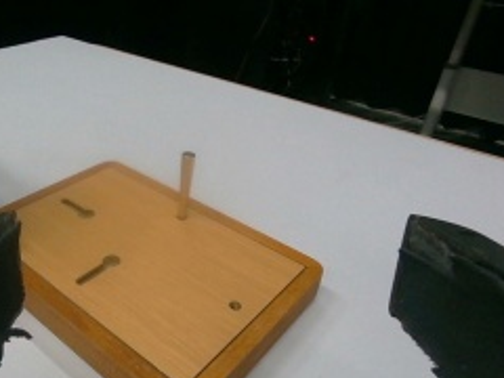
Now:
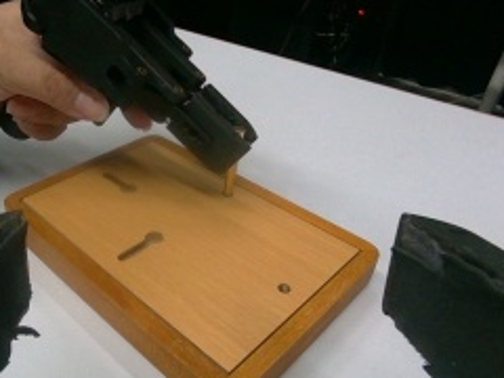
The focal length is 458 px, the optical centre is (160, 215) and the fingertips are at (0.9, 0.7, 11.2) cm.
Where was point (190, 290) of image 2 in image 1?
[145, 311]
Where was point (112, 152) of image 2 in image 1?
[70, 178]
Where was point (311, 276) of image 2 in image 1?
[260, 293]
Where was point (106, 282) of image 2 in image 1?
[64, 306]
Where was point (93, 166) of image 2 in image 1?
[52, 193]
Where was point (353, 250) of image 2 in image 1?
[299, 267]
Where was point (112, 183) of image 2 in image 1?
[70, 209]
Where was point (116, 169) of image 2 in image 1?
[74, 194]
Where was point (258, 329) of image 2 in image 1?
[211, 345]
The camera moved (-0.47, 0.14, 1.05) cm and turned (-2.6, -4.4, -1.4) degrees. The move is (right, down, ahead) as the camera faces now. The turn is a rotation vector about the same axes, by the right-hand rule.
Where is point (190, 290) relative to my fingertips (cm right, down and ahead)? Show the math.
In image 1: (145, 311)
Lens distortion: small
Without the rotation = (145, 311) rotated by (2.6, 4.4, 1.4) degrees = (178, 290)
Shift in x = 178 − 190 = -12 px
Pixels from centre = 178 − 160 = 18 px
Depth = (focal length × move right − pixels from centre × move ahead) ÷ shift = (458 × (-0.47) − 18 × 1.05) ÷ (-12) = (-215.26 − 18.9) ÷ (-12) = -234.16 ÷ (-12) = 19.5 cm
Right of the camera = (x − centre x) × depth ÷ focal length = (190 − 160) × 19.5 ÷ 458 = 1.3 cm
Down from the camera = (y − centre y) × depth ÷ focal length = (290 − 215) × 19.5 ÷ 458 = 3.2 cm
Offset = (right, down, depth) − fingertips = (1.3, 3.2, 19.5) − (0.9, 0.7, 11.2) = (0.4, 2.5, 8.3) cm
Between the fingers? no
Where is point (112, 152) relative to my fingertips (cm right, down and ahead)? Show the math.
In image 1: (70, 178)
Lens distortion: small
Without the rotation = (70, 178) rotated by (2.6, 4.4, 1.4) degrees = (107, 156)
Shift in x = 107 − 112 = -5 px, too small to triangulate
Depth by eye ≈ 30.4 cm
Right of the camera = (x − centre x) × depth ÷ focal length = (112 − 160) × 30.4 ÷ 458 = -3.2 cm
Down from the camera = (y − centre y) × depth ÷ focal length = (152 − 215) × 30.4 ÷ 458 = -4.2 cm
Offset = (right, down, depth) − fingertips = (-3.2, -4.2, 30.4) − (0.9, 0.7, 11.2) = (-4.1, -4.9, 19.2) cm
Between the fingers? no
